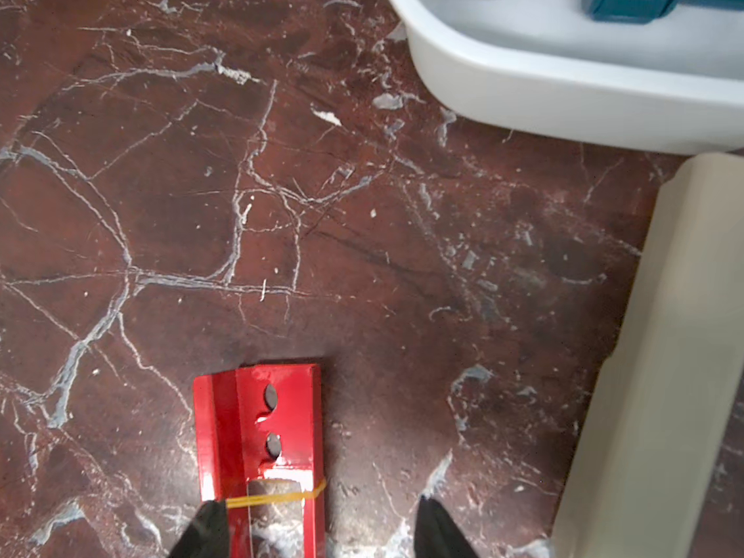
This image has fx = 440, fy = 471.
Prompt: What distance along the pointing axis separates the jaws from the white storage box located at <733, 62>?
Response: 12.5 cm

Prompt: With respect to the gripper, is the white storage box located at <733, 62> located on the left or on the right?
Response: Right

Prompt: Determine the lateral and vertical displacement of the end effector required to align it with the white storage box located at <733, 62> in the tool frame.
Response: Right: 15.9 cm and up: 7.9 cm

